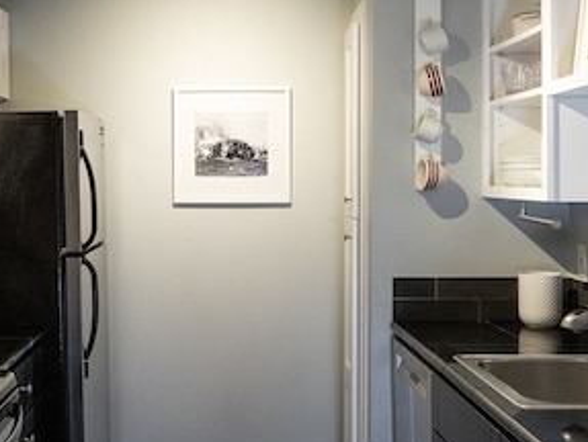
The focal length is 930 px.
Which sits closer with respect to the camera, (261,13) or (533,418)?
(533,418)

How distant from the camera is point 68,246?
316cm

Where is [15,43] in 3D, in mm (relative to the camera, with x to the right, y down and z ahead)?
(-1204, -766, 3875)

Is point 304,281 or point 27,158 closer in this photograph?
point 27,158

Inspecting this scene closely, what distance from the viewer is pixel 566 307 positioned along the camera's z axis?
3.49m

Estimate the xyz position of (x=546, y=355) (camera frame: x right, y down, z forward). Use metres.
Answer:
(0.75, 0.40, 2.89)

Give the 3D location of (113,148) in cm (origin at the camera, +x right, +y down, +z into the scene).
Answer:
(-78, -31, 394)

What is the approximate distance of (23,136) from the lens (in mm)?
3125

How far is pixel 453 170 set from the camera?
3.52 meters

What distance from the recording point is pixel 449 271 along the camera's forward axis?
3.54 meters

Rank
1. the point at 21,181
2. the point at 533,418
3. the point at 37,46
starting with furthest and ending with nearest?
the point at 37,46, the point at 21,181, the point at 533,418

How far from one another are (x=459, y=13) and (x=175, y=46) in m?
1.21

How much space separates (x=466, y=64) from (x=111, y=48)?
1486 millimetres

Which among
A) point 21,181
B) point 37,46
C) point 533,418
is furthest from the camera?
point 37,46

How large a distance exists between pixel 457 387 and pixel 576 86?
0.87m

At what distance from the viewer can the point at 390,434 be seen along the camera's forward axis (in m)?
3.49

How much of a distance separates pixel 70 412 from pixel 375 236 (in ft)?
4.18

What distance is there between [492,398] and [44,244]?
1.60 meters

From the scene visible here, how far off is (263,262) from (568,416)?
201 centimetres

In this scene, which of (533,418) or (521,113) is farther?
(521,113)

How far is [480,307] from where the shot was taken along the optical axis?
3.54m

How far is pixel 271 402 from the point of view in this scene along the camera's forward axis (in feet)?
13.3

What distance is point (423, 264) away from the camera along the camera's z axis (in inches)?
139
